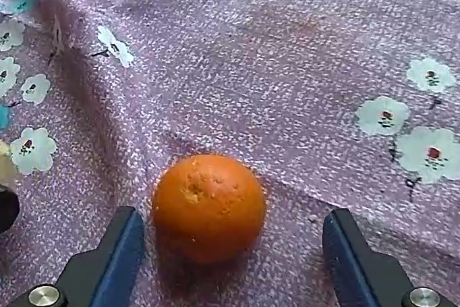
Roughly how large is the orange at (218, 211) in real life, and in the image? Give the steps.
Physical size ~ 3.4 cm
Endpoints: (154, 186), (261, 229)
Size in pixels = sqrt((261 - 154)**2 + (229 - 186)**2) = 115 px
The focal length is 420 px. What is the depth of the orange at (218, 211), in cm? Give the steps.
Depth = focal length * physical size / size in pixels = 420 * 3.4 / 115 = 12.4 cm
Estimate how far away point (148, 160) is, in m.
0.14
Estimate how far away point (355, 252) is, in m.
0.10
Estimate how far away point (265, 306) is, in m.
0.12
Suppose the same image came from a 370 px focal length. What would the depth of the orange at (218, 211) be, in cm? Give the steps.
Depth = focal length * physical size / size in pixels = 370 * 3.4 / 115 = 10.9 cm
